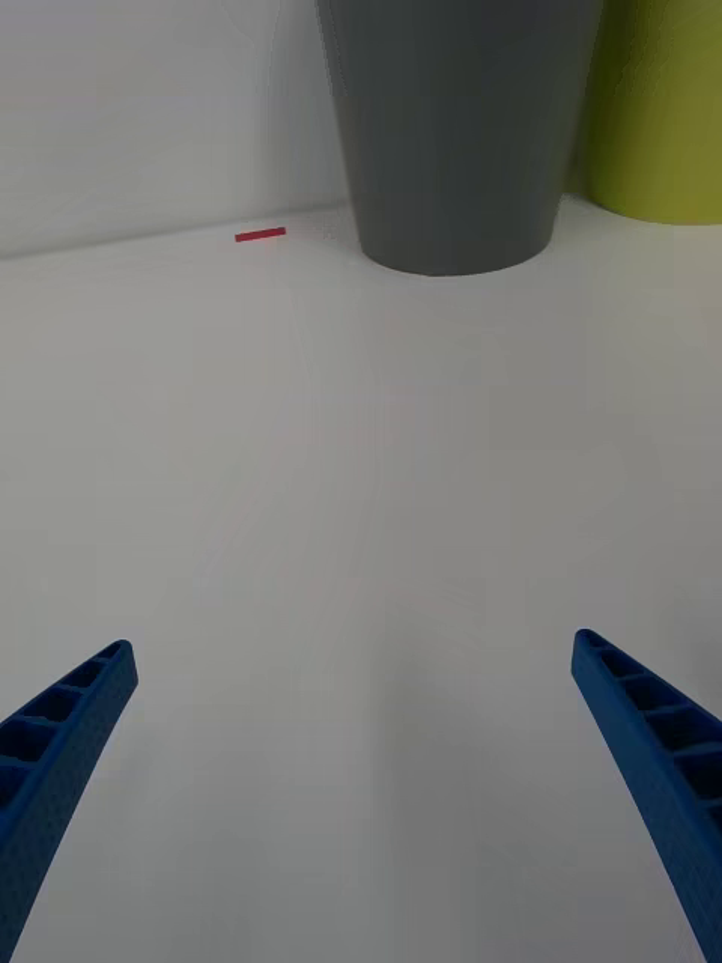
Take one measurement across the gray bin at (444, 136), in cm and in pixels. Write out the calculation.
True size ≈ 15.9 cm
Edges: (342, 137), (573, 137)
Size in the image = 573 - 342 = 231 px
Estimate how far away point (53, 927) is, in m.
0.153
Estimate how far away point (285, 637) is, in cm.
21.6
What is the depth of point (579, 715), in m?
0.180
